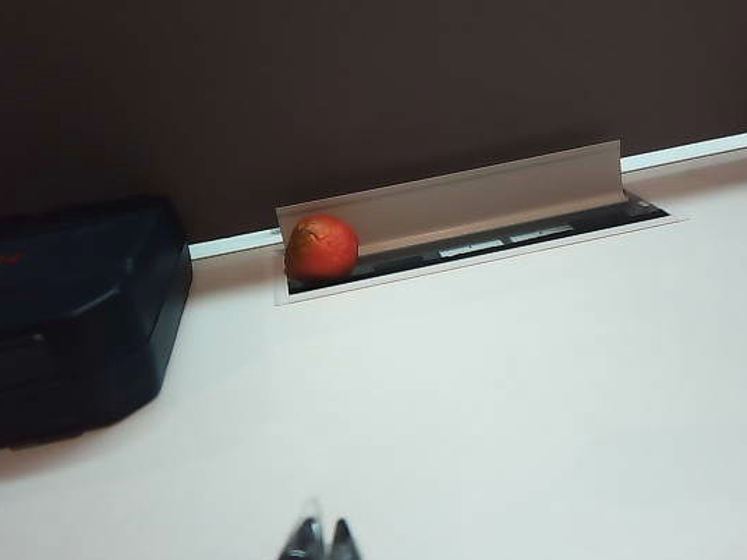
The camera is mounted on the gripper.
1. Does the orange fruit measure less than 10 cm from side to side?
yes
2. So how far away from us is the orange fruit in this picture? Measure in centimeters. Round it.
58 cm.
3. How far from the camera would you say the dark case is? Measure in centimeters. Round it.
Around 40 cm.
